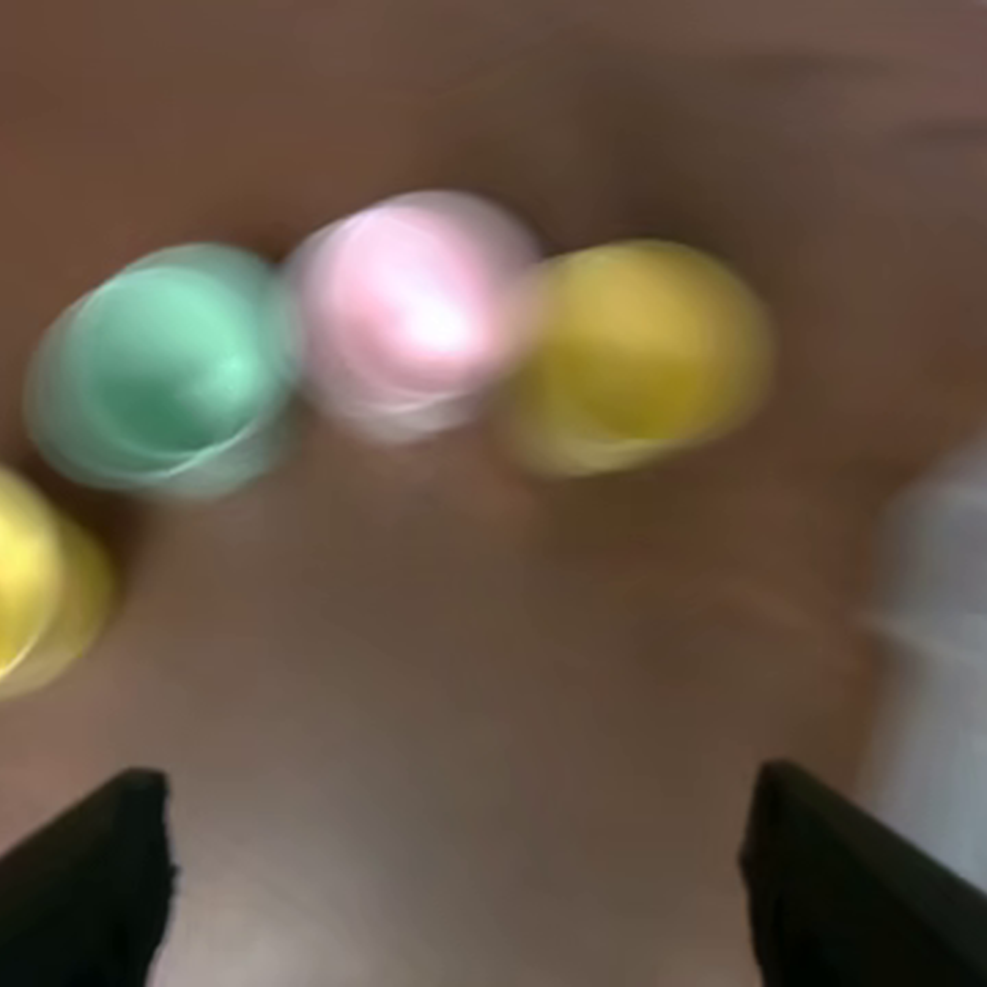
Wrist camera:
From the fingertips, the distance to the pale yellow cup @ (648, 366) comes to 0.24 meters.
